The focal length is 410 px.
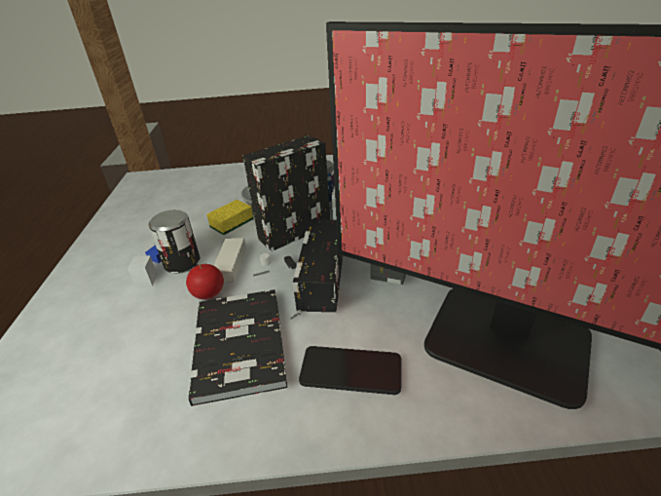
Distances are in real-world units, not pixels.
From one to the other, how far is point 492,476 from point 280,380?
99.3 centimetres

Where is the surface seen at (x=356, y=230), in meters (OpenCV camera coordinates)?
(0.042, -0.029, 0.667)

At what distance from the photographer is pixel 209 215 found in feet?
3.049

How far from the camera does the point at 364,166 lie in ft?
1.944

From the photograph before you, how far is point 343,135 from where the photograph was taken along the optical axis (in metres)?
0.583

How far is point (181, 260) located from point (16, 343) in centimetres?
29.8

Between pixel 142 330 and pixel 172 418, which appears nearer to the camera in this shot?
pixel 172 418

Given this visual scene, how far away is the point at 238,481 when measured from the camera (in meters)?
0.491

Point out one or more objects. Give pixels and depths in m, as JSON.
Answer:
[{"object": "block", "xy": [142, 272], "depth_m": 0.770}, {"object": "phone", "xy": [351, 369], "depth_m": 0.601}, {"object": "monitor", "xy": [532, 186], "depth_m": 0.490}, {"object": "box", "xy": [318, 268], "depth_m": 0.702}]

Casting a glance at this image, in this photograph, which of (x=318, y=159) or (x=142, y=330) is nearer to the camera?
(x=142, y=330)

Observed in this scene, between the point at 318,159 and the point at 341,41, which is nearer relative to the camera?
the point at 341,41

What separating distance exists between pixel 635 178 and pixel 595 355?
0.299 metres

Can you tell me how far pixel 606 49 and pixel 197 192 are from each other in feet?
3.127

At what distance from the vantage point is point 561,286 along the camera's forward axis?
540 millimetres

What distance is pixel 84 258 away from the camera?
88.0 centimetres

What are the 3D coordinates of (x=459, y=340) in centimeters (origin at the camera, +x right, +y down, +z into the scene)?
(19.6, 14.1, 63.3)

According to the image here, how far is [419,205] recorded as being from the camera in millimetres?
582

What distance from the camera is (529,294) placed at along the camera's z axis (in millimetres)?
571
